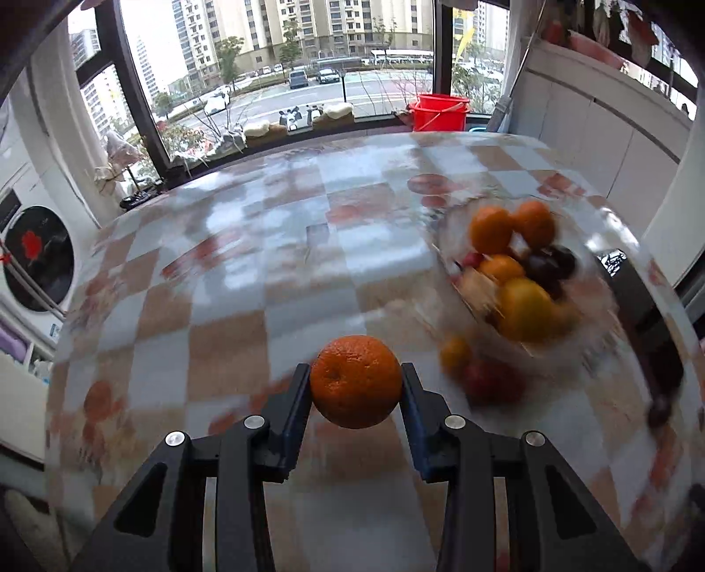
- Jaw opening for the orange at [356, 374]?
- 0.035 m
- Given the red bucket and the orange at [356, 374], return the one closer to the camera.
- the orange
